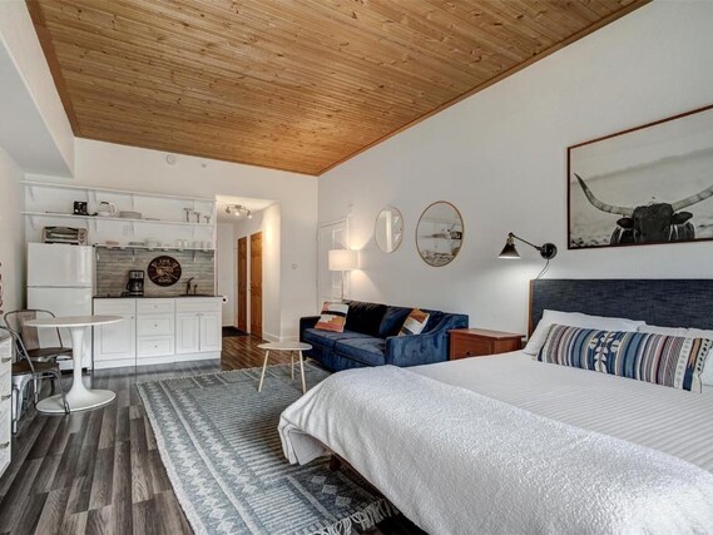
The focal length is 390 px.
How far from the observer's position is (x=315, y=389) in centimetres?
210

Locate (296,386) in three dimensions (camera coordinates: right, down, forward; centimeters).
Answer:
(-62, 121, 391)

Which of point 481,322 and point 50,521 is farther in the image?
point 481,322

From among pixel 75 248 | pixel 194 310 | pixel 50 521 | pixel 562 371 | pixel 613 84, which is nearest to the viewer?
pixel 50 521

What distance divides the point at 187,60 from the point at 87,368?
3674 mm

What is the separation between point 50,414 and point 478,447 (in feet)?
11.3

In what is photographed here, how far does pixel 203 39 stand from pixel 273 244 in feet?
13.2

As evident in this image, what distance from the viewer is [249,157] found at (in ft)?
19.0

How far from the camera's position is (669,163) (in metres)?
2.52

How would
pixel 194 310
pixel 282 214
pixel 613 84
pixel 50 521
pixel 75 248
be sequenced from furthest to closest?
pixel 282 214
pixel 194 310
pixel 75 248
pixel 613 84
pixel 50 521

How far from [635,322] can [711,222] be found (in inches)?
27.7

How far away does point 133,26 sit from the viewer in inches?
108

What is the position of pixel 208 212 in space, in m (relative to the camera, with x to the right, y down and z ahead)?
(-2.23, -0.83, 5.72)

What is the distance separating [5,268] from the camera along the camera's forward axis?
379 cm

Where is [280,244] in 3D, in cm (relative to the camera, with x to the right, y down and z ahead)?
(-129, -38, 643)

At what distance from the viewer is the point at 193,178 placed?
18.7ft

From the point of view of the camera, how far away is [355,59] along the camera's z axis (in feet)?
10.7

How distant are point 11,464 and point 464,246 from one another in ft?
12.6

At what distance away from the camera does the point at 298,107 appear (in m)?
4.16

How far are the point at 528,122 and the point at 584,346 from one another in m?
1.98

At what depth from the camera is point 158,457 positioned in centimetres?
239

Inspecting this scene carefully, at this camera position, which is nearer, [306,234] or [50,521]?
[50,521]

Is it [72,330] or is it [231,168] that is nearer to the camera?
[72,330]
